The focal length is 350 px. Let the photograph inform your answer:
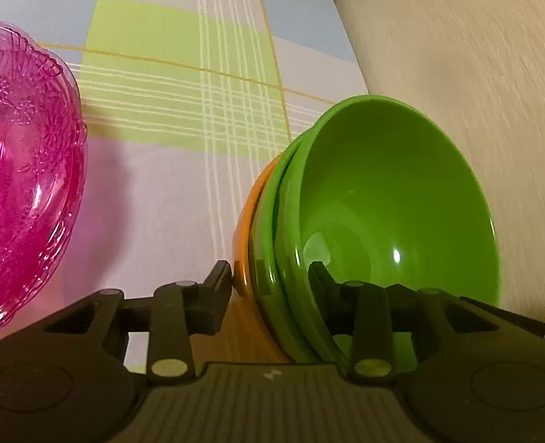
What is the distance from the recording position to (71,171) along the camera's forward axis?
15.4 cm

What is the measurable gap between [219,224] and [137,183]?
0.063 meters

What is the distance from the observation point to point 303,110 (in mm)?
312

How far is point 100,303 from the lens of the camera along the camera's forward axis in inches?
3.39

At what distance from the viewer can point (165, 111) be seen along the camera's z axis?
0.802ft

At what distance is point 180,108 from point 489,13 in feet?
0.964

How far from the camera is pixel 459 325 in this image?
8.0cm

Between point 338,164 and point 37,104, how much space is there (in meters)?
0.186

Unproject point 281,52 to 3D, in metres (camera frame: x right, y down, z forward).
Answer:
(0.010, -0.170, 0.323)

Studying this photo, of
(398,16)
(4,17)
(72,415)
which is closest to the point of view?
(72,415)

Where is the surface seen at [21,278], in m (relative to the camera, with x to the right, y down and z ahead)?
(-0.120, 0.031, 0.134)

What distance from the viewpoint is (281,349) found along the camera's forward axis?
0.448 feet

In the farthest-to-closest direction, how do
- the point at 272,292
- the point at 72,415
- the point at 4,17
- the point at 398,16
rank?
the point at 398,16
the point at 4,17
the point at 272,292
the point at 72,415

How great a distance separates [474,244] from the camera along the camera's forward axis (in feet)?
0.619

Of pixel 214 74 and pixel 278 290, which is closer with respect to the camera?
pixel 278 290

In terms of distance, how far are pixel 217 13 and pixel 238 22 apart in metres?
0.024

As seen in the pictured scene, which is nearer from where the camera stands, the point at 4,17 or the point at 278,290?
the point at 278,290

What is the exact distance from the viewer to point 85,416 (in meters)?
0.046

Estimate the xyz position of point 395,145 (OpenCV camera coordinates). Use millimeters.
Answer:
(74, -45, 196)

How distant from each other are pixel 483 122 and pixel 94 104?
0.321m

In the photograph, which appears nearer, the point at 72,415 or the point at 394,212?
the point at 72,415

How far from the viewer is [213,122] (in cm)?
26.2

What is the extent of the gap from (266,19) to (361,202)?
24.1 cm
